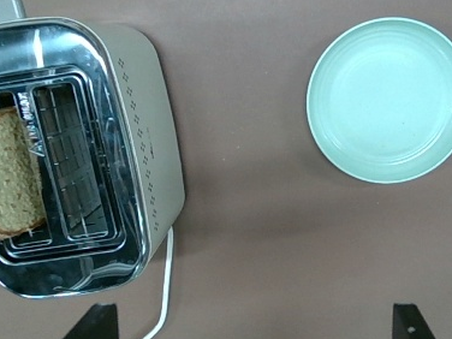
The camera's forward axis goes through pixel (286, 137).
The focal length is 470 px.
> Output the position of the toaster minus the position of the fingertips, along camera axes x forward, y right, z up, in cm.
[22.8, -16.1, 10.7]
